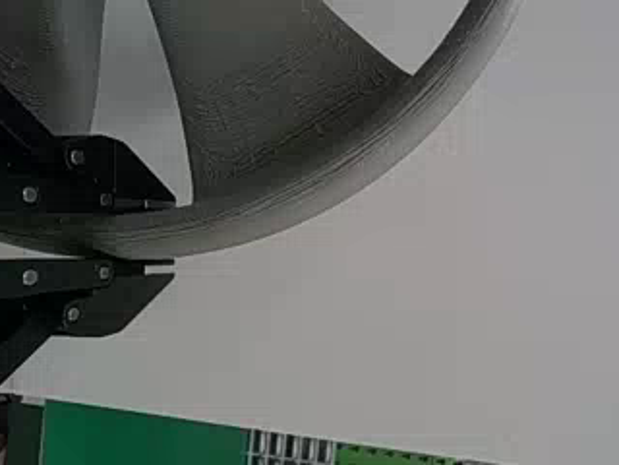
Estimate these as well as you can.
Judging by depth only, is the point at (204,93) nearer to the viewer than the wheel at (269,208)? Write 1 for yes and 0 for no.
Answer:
0
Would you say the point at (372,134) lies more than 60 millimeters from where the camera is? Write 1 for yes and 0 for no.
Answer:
1
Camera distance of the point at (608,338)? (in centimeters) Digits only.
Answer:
28.8
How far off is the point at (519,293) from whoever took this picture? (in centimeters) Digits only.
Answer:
29.7
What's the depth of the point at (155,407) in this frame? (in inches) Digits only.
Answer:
13.3
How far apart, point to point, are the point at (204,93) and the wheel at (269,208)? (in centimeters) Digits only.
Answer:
5.4
